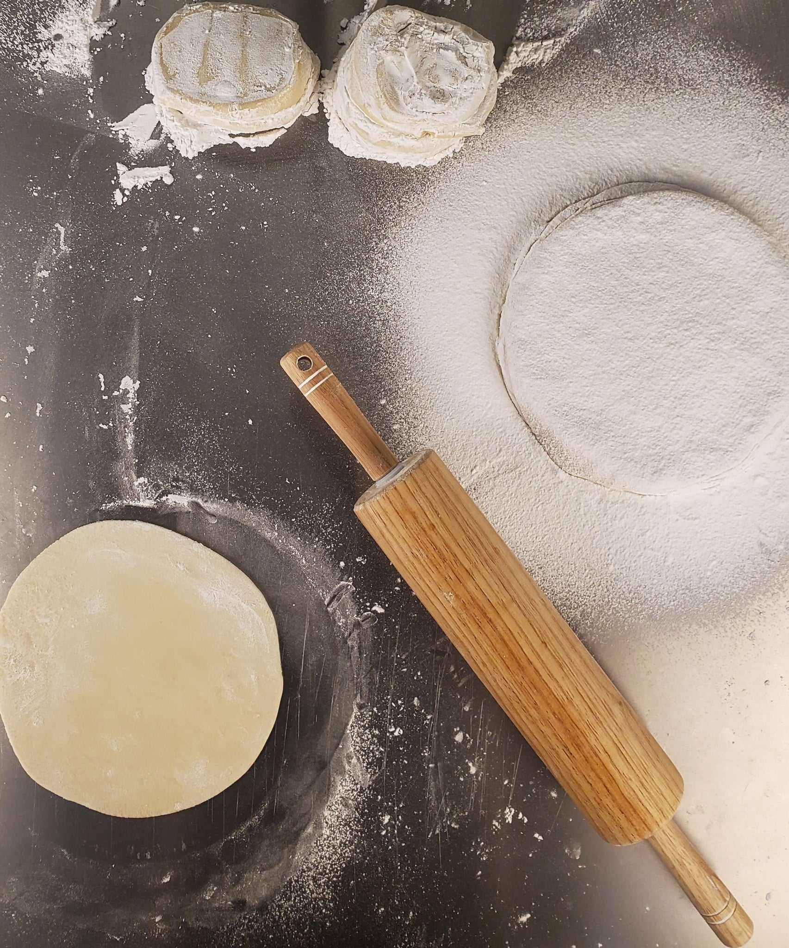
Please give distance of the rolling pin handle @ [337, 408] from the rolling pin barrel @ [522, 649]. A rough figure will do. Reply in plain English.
The straight-line distance between the rolling pin handle @ [337, 408] and the rolling pin barrel @ [522, 649] is 172 mm.
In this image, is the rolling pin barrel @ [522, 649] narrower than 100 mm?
Yes
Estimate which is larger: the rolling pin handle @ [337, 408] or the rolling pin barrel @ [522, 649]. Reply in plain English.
Comparing the real dimensions of the rolling pin handle @ [337, 408] and the rolling pin barrel @ [522, 649], the bigger is the rolling pin barrel.
